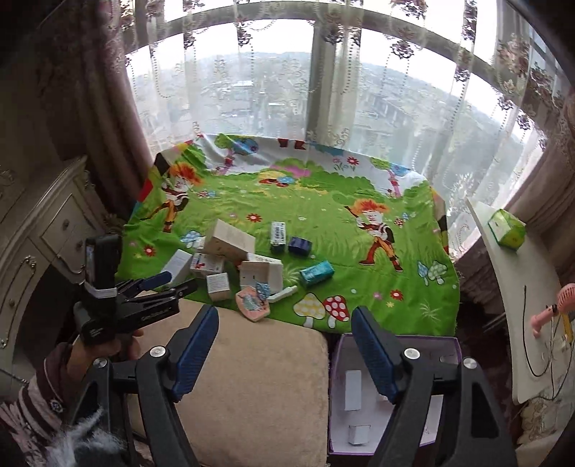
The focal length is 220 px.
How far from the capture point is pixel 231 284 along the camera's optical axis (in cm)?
45.4

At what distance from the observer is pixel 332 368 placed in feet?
1.17

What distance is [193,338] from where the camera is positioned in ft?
0.28

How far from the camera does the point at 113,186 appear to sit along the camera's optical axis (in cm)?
66.1

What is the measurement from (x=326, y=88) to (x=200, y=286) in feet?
2.32

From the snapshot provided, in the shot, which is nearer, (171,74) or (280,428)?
(280,428)

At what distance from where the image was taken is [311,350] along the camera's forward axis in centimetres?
34.1

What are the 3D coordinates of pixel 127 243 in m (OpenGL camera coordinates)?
(-0.399, 0.014, -0.465)

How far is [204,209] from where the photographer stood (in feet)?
1.94

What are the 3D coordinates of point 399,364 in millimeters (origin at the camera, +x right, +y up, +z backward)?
(45, -45, -68)

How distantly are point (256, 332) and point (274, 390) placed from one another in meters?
0.10

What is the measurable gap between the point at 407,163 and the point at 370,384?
0.76 m

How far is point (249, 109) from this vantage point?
2.252 ft

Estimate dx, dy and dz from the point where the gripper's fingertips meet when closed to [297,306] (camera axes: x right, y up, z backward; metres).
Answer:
(0.026, -0.079, -0.299)

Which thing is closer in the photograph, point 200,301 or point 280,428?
point 280,428

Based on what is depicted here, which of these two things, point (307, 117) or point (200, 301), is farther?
point (307, 117)

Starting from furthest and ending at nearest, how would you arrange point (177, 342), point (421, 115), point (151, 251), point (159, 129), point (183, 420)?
point (159, 129) → point (421, 115) → point (151, 251) → point (183, 420) → point (177, 342)

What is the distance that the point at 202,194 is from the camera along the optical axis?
2.088 feet

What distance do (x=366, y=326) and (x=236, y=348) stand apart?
260mm

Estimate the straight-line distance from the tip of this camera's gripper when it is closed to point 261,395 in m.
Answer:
0.20

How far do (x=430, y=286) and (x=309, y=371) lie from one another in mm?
371

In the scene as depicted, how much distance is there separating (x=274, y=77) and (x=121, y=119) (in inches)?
21.09

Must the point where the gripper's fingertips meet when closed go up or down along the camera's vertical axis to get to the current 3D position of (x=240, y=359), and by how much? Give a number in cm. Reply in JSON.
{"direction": "down", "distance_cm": 12.4}

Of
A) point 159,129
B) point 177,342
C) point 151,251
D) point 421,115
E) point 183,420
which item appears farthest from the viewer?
point 159,129

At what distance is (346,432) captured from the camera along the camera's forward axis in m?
0.33

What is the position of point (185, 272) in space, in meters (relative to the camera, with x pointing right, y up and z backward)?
(-0.209, -0.050, -0.442)

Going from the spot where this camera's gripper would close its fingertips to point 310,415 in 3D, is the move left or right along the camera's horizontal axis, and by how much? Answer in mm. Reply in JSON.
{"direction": "right", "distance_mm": 38}
